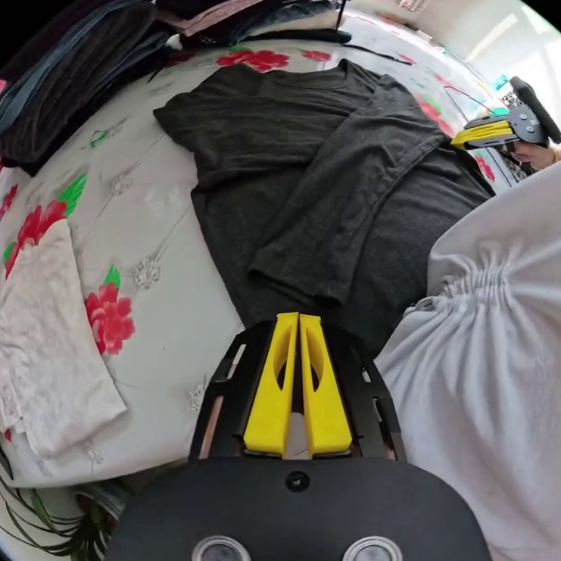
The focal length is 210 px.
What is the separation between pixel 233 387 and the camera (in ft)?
0.24

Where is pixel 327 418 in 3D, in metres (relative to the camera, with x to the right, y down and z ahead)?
(0.015, 0.045, 0.060)

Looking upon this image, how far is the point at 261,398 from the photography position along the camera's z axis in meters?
0.07

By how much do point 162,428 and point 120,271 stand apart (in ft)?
0.62

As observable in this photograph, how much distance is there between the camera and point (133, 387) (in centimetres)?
18.9

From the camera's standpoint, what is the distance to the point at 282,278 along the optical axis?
22.1cm

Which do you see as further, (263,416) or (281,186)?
(281,186)

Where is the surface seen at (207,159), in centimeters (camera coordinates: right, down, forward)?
(-9.3, -15.4, 24.3)

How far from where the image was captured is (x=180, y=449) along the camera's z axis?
188mm

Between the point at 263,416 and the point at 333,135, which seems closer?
the point at 263,416

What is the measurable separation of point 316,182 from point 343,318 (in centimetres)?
17.0

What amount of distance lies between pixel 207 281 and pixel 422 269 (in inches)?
10.72

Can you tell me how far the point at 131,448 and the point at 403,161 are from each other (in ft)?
1.85

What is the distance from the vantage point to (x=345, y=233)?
0.24m

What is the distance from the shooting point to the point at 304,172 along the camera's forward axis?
10.31 inches

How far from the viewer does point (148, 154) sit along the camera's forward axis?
25.9 cm

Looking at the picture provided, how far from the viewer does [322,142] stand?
27.6cm

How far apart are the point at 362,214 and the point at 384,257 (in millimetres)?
60

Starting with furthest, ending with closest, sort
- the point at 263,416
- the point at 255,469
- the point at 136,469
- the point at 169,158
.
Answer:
the point at 169,158
the point at 136,469
the point at 263,416
the point at 255,469

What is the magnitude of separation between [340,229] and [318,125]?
19.3cm

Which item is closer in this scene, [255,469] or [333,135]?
[255,469]

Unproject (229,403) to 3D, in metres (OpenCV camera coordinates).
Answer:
(-0.019, 0.043, 0.067)

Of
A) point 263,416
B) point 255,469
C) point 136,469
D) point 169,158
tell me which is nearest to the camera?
point 255,469
